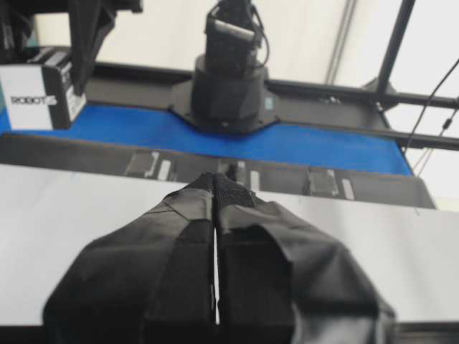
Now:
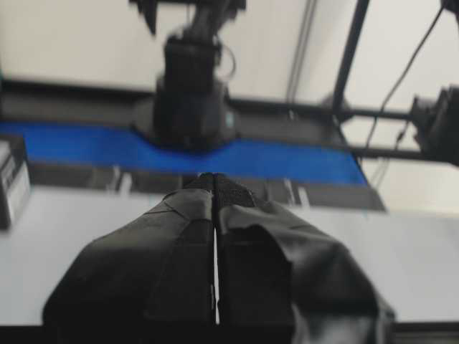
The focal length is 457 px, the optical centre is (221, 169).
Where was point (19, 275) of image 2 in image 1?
[60, 259]
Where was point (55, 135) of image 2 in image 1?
[95, 117]
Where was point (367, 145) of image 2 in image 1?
[412, 132]
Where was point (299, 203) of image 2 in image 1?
[343, 193]
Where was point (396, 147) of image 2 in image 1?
[441, 134]
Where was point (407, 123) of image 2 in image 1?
[455, 111]
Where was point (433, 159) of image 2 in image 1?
out of view
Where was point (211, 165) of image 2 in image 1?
[249, 149]
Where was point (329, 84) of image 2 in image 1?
[374, 71]
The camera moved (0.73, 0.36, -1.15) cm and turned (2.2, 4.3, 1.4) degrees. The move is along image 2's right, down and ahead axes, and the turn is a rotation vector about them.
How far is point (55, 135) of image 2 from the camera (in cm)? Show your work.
Match in image 1: (95, 117)
Lens distortion: small
Without the rotation = (95, 117) rotated by (-2.2, -4.3, -1.4) degrees = (57, 137)
Parallax in x = 57 − 55 = 2 px, too small to triangulate
Depth by eye ≈ 78.1 cm
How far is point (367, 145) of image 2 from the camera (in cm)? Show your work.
Match in image 1: (412, 132)
Lens distortion: small
Without the rotation = (412, 132) rotated by (-2.2, -4.3, -1.4) degrees = (372, 146)
Parallax in x = 372 − 367 = 5 px, too small to triangulate
Depth by eye ≈ 86.5 cm
